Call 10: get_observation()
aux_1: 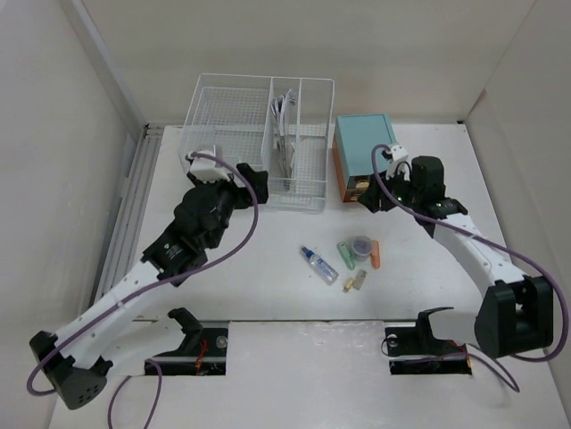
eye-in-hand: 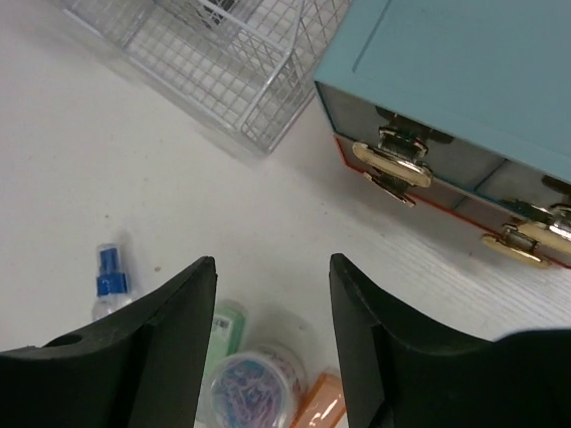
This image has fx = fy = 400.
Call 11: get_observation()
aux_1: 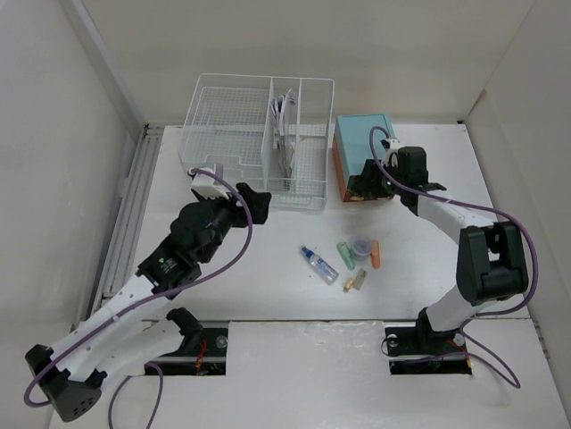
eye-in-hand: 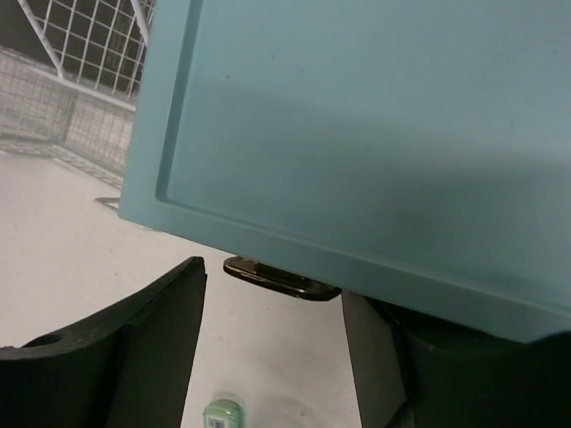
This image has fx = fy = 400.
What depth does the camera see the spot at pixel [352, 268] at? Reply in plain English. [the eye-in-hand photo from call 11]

That's 8.7cm.

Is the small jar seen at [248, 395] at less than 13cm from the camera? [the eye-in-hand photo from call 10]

no

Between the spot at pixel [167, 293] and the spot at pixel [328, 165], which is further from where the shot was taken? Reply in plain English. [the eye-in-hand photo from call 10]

The spot at pixel [328, 165], I'd say.

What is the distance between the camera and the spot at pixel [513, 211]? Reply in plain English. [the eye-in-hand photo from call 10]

Somewhere near 18.9cm.

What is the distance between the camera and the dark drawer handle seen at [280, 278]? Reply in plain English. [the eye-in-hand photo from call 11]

12.1cm.

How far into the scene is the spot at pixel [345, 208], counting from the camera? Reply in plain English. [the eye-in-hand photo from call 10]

It's roughly 29.9cm from the lens.

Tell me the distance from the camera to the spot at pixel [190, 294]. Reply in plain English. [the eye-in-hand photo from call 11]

12.5cm, roughly.

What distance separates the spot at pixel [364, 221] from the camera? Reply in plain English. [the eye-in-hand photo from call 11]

The camera is 8.7cm from the spot at pixel [364, 221].

